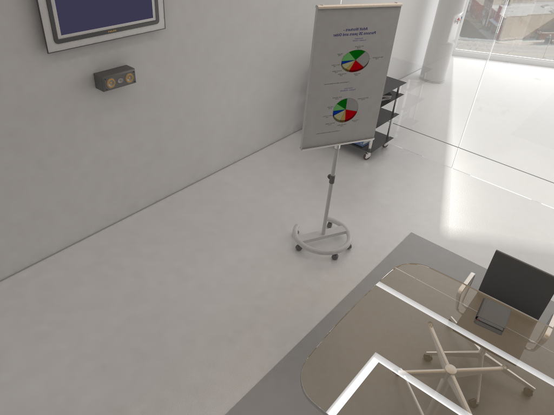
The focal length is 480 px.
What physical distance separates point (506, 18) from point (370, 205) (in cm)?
226

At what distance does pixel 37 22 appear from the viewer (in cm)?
317

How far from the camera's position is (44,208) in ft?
12.5

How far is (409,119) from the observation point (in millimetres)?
5848

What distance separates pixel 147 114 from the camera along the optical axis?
166 inches

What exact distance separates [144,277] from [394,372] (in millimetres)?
2235

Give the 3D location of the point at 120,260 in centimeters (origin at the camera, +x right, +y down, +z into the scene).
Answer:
(-132, 45, 406)

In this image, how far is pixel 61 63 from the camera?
3.42 metres

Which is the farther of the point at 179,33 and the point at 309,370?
the point at 179,33

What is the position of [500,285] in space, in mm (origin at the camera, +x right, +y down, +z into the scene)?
(1531, 535, 3283)

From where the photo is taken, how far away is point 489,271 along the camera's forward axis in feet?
10.8

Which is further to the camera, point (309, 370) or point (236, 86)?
point (236, 86)

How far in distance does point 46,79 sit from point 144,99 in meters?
0.88

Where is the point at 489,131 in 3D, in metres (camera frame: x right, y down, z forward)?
(2.34, -0.84, 5.28)

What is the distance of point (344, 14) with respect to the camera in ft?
10.5

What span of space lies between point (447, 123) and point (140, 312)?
399 centimetres

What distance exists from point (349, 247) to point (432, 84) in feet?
7.79

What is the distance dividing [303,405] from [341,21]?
2538 millimetres

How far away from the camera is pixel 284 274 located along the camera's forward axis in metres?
4.06

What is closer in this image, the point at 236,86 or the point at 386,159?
the point at 236,86

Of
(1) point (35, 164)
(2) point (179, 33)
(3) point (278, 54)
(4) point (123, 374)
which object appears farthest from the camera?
(3) point (278, 54)

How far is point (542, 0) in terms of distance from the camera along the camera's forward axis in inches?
176

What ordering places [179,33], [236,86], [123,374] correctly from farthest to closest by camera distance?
[236,86] → [179,33] → [123,374]
